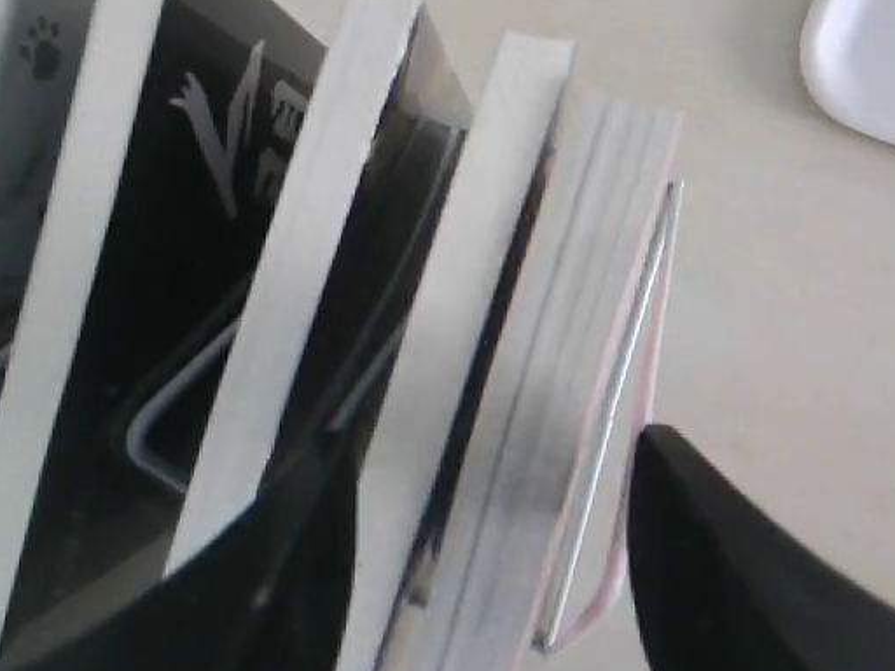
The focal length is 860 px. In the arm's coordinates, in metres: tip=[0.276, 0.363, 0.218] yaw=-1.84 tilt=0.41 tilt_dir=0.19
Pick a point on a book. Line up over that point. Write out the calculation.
Book: at (196, 76)
Where the gripper would land: (503, 476)
Error right in the picture ≈ -0.063 m
Error up in the picture ≈ 0.066 m
Picture right, in the arm's axes = (cos(yaw), sin(yaw)) = (cos(-1.84), sin(-1.84)) = (-0.266, -0.964)
Picture up, in the arm's axes = (-sin(yaw), cos(yaw)) = (0.964, -0.266)
Move = error right × picture right + error up × picture up = -0.063 × (-0.266, -0.964) + 0.066 × (0.964, -0.266) = (0.080, 0.043) m
Target = tip + move = (0.276, 0.363) + (0.080, 0.043) = (0.356, 0.406) m
Distance to move = √(0.080² + 0.043²) = 0.091 m
Lined up before moving (within 0.02 m)? 0.091 ≥ 0.02, so no
